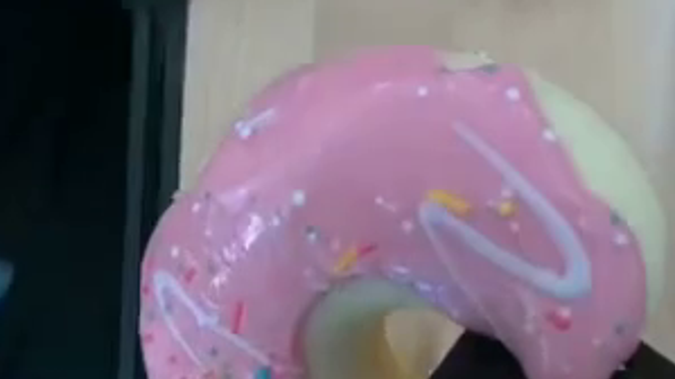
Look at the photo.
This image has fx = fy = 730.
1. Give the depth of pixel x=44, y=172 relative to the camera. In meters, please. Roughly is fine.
I'd say 0.53 m.
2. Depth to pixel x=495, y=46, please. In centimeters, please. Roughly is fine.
Somewhere near 22 cm.
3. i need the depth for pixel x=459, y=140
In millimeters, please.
It's roughly 83 mm from the lens.
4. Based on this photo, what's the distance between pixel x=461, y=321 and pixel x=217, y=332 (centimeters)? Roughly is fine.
It comes to 3 cm.
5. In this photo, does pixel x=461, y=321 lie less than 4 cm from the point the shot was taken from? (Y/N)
N
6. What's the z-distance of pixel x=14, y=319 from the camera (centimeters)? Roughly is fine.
53 cm, roughly.
